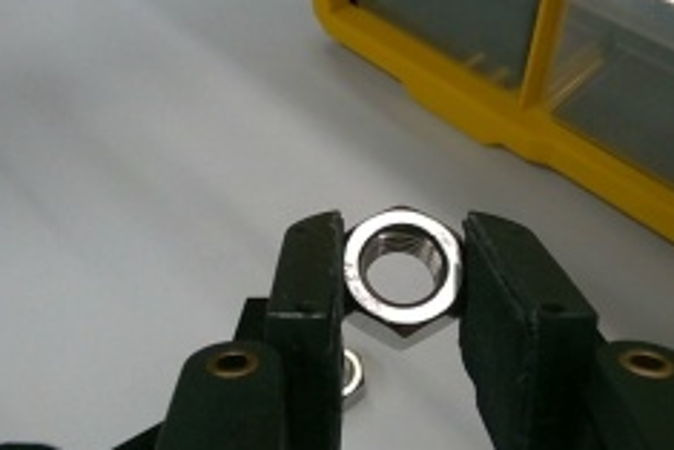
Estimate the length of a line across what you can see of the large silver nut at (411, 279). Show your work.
True size ≈ 1.8 cm
Edges: (373, 218), (438, 320)
Size in pixels = sqrt((438 - 373)^2 + (320 - 218)^2) = 121 px
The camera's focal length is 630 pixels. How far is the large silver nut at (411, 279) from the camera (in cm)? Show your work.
Depth = focal length * true size / size in pixels = 630 * 1.8 / 121 = 9.4 cm
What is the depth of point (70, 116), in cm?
33.4
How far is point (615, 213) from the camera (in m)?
0.27
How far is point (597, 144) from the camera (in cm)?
26.7
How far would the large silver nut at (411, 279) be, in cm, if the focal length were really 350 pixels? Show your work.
Depth = focal length * true size / size in pixels = 350 * 1.8 / 121 = 5.2 cm
